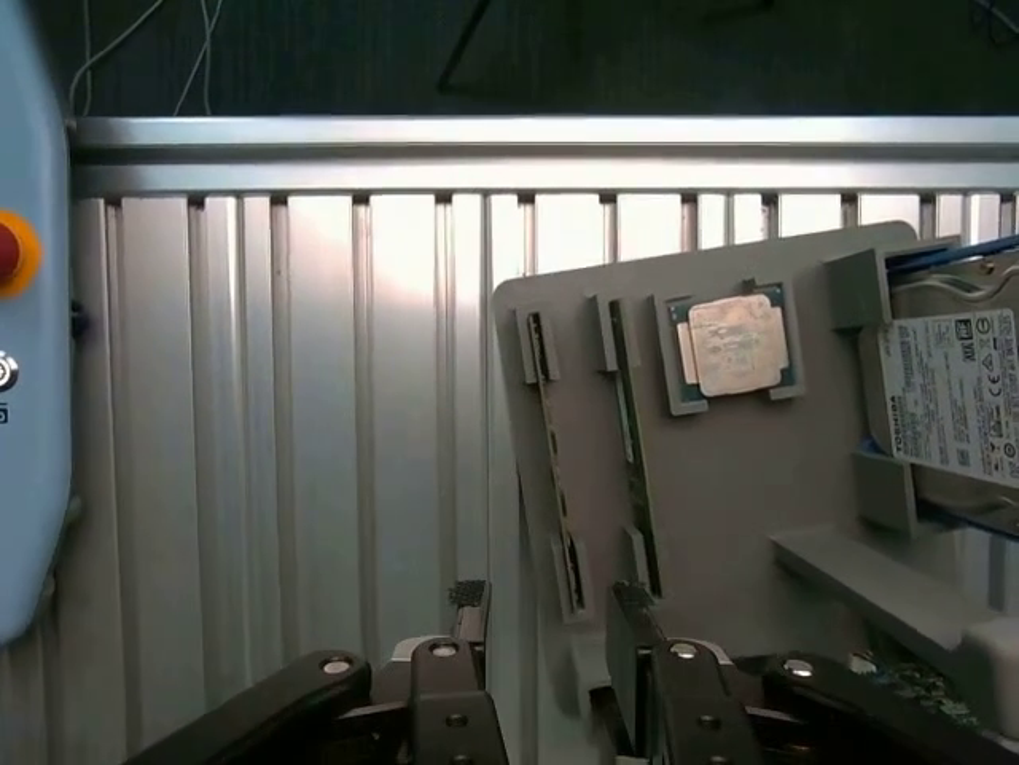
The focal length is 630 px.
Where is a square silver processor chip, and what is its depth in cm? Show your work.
Position in the image: (737, 333)
Endpoints: (727, 298), (742, 392)
Apparent size = sqrt((742 - 727)^2 + (392 - 298)^2) = 95 px
Actual size ≈ 4.4 cm
Distance = focal length * actual size / apparent size = 630 * 4.4 / 95 = 29.2 cm
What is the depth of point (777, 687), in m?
0.094
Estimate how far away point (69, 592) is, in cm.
30.2
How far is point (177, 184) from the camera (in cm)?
29.8
